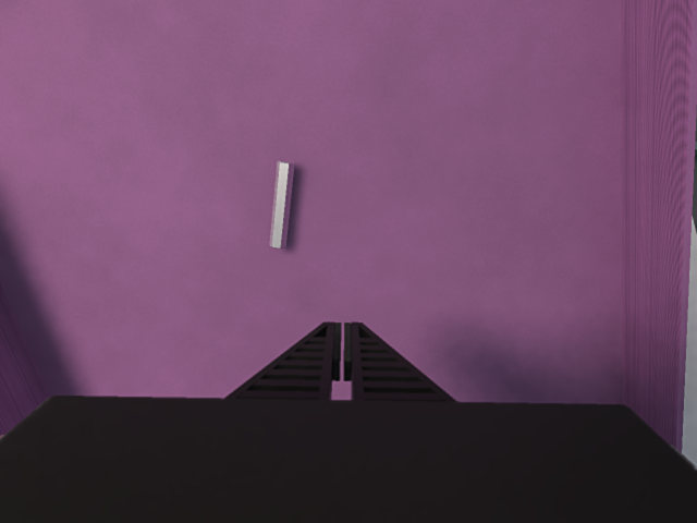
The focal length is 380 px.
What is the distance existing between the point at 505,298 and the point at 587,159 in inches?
2.87

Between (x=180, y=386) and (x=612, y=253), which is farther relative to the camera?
(x=180, y=386)

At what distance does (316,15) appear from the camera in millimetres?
158

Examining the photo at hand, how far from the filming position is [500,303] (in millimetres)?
190

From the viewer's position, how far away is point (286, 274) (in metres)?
0.189

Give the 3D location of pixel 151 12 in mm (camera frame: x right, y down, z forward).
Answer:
(-83, -105, 160)

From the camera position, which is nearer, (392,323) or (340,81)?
(340,81)

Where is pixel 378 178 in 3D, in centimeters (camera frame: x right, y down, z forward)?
(1.4, -3.9, 17.5)

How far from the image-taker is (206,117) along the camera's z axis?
6.71 inches

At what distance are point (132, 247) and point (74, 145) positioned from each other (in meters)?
0.053

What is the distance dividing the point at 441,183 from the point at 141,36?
146 mm

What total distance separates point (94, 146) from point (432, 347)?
0.191m

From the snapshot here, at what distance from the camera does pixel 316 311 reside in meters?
0.194

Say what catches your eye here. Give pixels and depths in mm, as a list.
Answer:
- tray (405, 196): 177 mm

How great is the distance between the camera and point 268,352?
201 mm

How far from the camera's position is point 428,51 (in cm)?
16.1

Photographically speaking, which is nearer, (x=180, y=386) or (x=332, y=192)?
(x=332, y=192)

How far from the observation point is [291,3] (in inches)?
6.20
